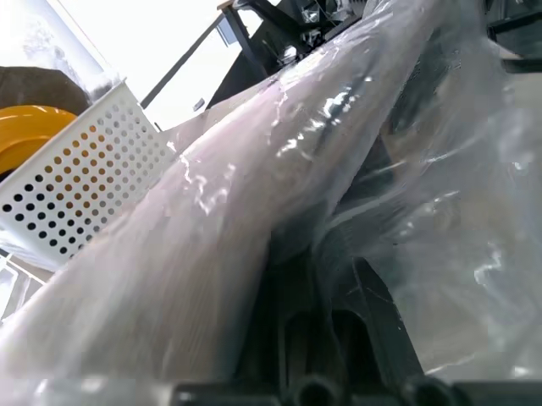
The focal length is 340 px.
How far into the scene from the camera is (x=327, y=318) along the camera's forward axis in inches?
2.44

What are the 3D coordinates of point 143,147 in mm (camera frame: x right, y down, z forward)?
(-192, -87, 504)

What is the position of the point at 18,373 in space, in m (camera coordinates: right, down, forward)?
(-0.056, 0.037, 0.073)

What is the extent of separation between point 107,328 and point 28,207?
0.409 metres

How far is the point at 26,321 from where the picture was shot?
0.080 m

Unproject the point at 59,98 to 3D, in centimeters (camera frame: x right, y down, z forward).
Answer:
(-30.0, -15.1, 47.0)

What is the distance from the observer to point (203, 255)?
7.2 cm

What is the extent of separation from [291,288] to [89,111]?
0.478 m

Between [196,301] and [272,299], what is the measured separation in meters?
0.016

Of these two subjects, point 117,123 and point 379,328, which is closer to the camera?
point 379,328

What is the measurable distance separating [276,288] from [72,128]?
1.518 feet

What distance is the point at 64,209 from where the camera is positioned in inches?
16.61

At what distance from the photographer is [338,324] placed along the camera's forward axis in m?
0.062

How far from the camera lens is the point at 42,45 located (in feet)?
1.503

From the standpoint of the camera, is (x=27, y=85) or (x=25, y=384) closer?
(x=25, y=384)

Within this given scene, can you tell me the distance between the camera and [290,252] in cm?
7.3

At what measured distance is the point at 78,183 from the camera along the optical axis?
43.5 cm

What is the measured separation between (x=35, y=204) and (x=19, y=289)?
0.366 ft

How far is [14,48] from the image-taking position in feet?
1.450

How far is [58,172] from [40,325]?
0.406 meters

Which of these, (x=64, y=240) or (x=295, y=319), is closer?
(x=295, y=319)
